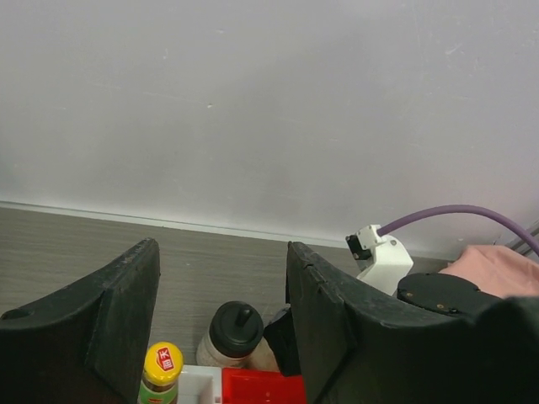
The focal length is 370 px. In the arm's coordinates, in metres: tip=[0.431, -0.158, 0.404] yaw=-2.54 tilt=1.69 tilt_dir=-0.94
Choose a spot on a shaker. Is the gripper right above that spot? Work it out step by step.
Shaker: pixel (235, 331)
Spot straight below the gripper: below the image
Offset right in the image: about 0.082 m
Offset up in the image: about 0.110 m
Image right, in the arm's axes = (cos(yaw), sin(yaw)) = (cos(-2.54), sin(-2.54)) = (-0.824, -0.566)
Image up, in the arm's axes = (-sin(yaw), cos(yaw)) = (0.566, -0.824)
Move = offset right * image right + offset up * image up = 0.082 * (-0.824, -0.566) + 0.110 * (0.566, -0.824) = (-0.005, -0.137) m
Target = tip + move = (0.431, -0.158) + (-0.005, -0.137) = (0.426, -0.295) m
Length of the move = sqrt((-0.005)^2 + (-0.137)^2) = 0.137 m
Lined up (within 0.02 m)? 0.137 >= 0.02, so no
